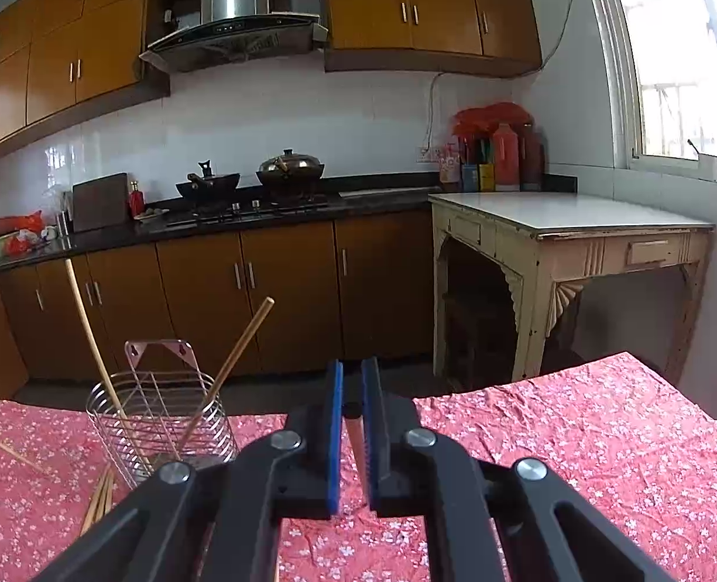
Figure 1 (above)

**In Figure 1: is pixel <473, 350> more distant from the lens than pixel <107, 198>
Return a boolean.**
false

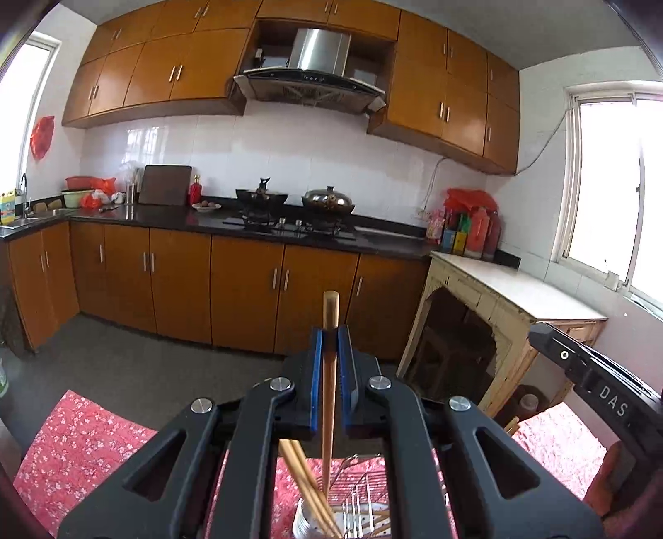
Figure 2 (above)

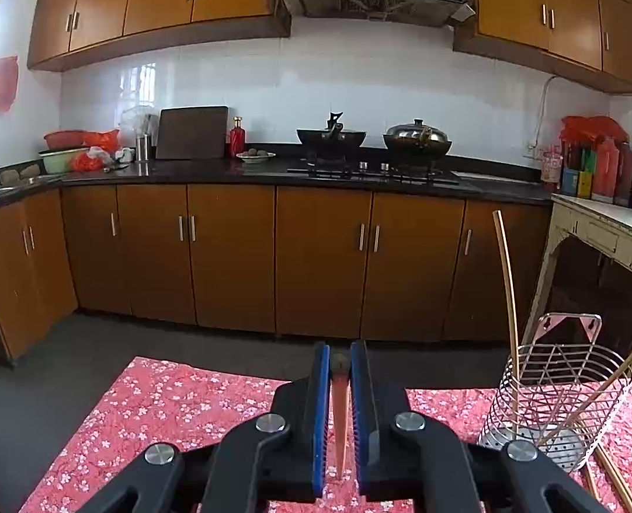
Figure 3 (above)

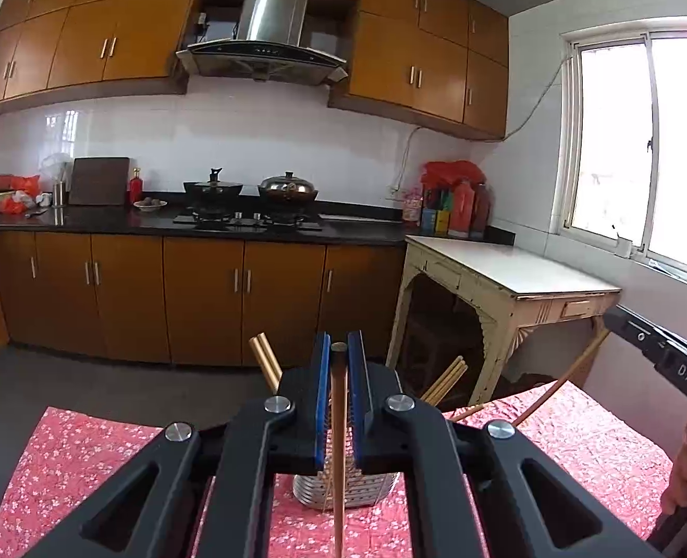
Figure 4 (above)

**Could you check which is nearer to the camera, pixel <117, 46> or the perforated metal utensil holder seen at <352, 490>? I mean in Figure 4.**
perforated metal utensil holder seen at <352, 490>

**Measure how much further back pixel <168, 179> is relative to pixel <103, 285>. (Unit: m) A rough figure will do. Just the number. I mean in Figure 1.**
0.4

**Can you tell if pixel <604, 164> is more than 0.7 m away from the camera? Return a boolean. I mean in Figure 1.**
true

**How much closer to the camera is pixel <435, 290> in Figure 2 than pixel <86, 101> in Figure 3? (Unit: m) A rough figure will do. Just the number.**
0.7

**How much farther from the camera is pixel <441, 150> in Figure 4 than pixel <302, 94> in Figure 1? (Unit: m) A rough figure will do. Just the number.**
0.4

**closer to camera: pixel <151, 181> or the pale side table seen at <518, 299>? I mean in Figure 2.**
pale side table seen at <518, 299>

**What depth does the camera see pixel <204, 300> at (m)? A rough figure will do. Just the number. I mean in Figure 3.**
1.6

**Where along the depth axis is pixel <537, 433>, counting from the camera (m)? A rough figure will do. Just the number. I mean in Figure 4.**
0.5

